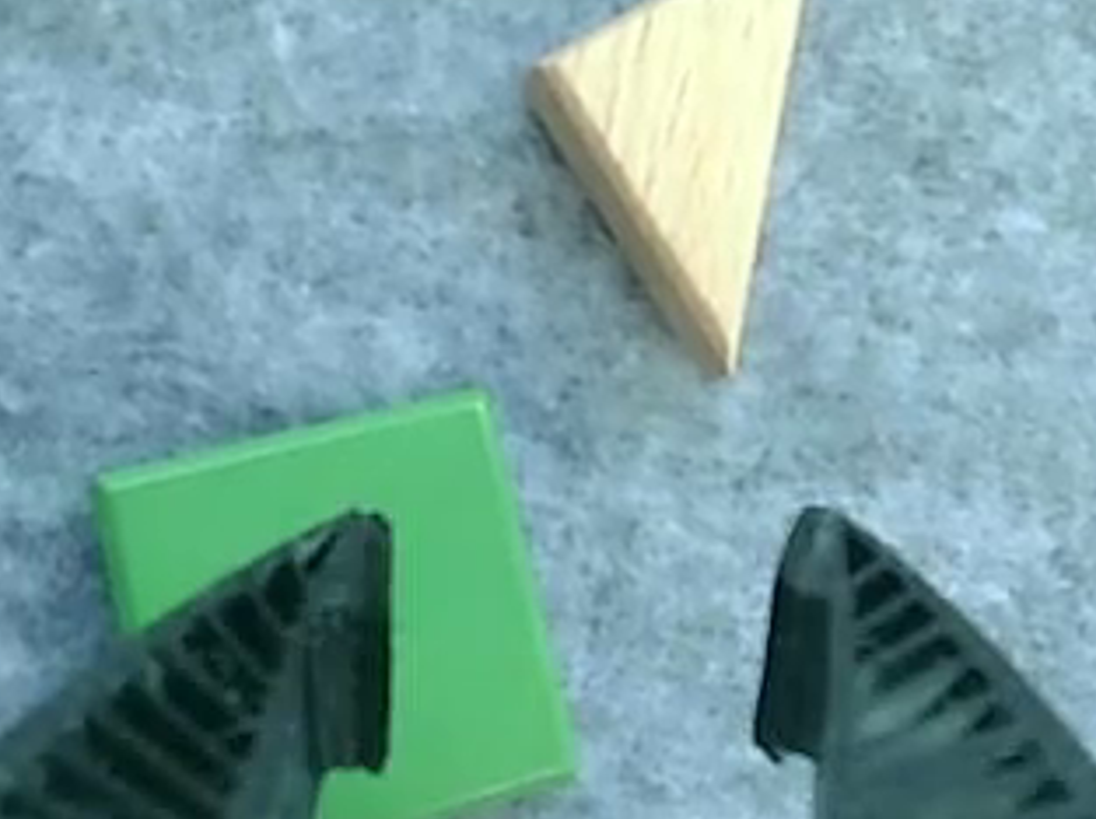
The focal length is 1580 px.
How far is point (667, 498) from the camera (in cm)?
15.2
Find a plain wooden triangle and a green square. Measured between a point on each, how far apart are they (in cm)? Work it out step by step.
Plain wooden triangle: pixel (663, 106), depth ≈ 14.9 cm
Green square: pixel (484, 726), depth ≈ 13.6 cm
Gap in the image plane ≈ 5.7 cm
Depth gap = 14.9 − 13.6 = 1.3 cm
Total distance = √(gap in the image plane² + depth gap²) = √(5.7² + 1.3²) = 5.8 cm
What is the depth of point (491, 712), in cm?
13.6
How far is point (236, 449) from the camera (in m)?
0.14
